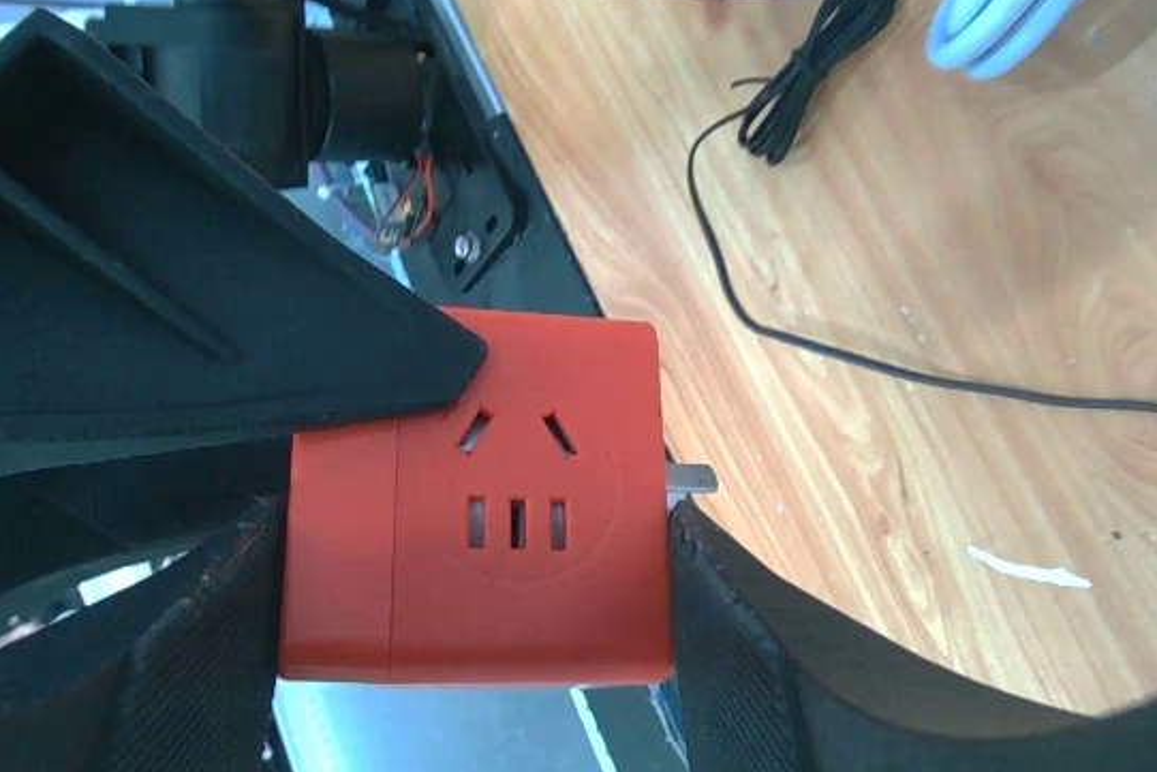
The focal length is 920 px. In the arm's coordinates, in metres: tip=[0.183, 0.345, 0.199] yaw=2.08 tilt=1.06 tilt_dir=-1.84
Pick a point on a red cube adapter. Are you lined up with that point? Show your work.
Red cube adapter: at (480, 572)
Spot straight below the gripper: (1006, 381)
Offset right in the picture ≈ 0.013 m (measured parallel to the ground, though from here the point appears left of the landing spot)
Offset up in the picture ≈ -0.003 m
Picture right, in the arm's axes = (cos(yaw), sin(yaw)) = (cos(2.08), sin(2.08)) = (-0.487, 0.873)
Picture up, in the arm's axes = (-sin(yaw), cos(yaw)) = (-0.873, -0.487)
Move = offset right * picture right + offset up * picture up = 0.013 * (-0.487, 0.873) + (-0.003) * (-0.873, -0.487) = (-0.004, 0.013) m
Target = tip + move = (0.183, 0.345) + (-0.004, 0.013) = (0.179, 0.358) m
Length of the move = sqrt((-0.004)^2 + 0.013^2) = 0.014 m
Lined up (within 0.02 m)? 0.014 < 0.02, so yes
